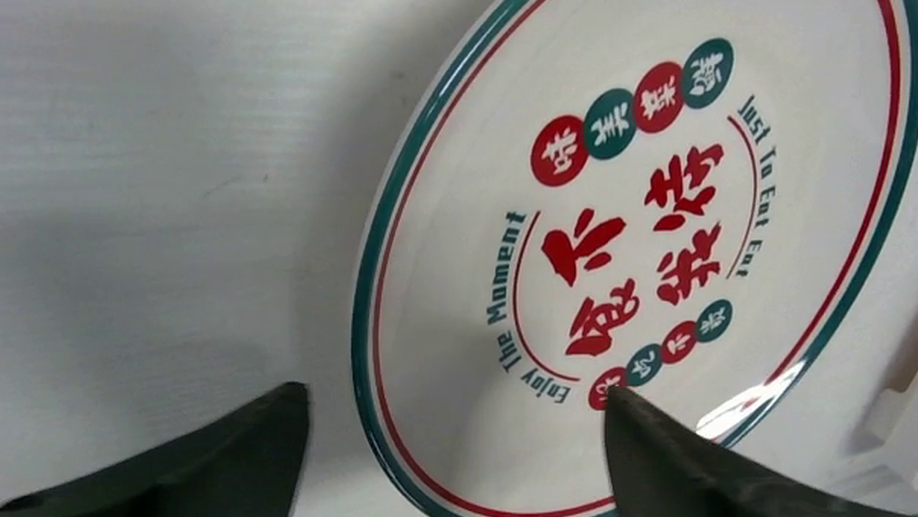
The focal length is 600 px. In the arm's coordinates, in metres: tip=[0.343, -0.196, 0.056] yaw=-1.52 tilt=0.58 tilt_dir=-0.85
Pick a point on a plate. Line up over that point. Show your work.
Plate: at (643, 184)
Where the gripper would land: (392, 318)
Offset right in the image ≈ 0.075 m
Offset up in the image ≈ 0.037 m
Image right, in the arm's axes = (cos(yaw), sin(yaw)) = (cos(-1.52), sin(-1.52)) = (0.051, -0.999)
Image up, in the arm's axes = (-sin(yaw), cos(yaw)) = (0.999, 0.051)
Move = offset right × image right + offset up × image up = 0.075 × (0.051, -0.999) + 0.037 × (0.999, 0.051) = (0.041, -0.073) m
Target = tip + move = (0.343, -0.196) + (0.041, -0.073) = (0.384, -0.269) m
Length of the move = √(0.041² + (-0.073)²) = 0.084 m
Lined up already (within 0.02 m)? 0.084 ≥ 0.02, so no
